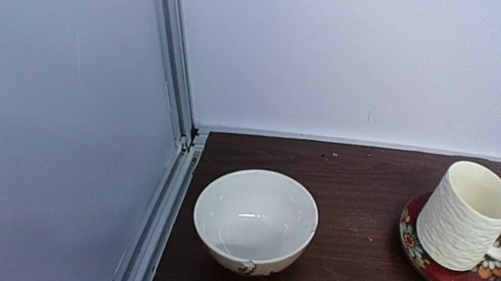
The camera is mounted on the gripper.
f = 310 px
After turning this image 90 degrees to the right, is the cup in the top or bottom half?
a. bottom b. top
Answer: a
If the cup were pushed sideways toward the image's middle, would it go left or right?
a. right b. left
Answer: b
